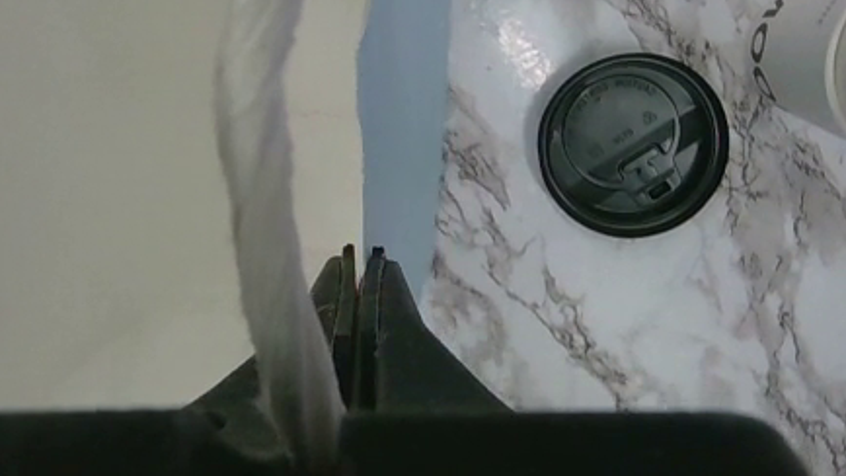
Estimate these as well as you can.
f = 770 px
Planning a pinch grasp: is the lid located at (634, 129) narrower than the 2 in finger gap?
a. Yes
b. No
b
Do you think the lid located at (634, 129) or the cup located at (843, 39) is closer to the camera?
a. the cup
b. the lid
a
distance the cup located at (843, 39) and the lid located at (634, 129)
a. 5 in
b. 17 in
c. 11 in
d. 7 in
a
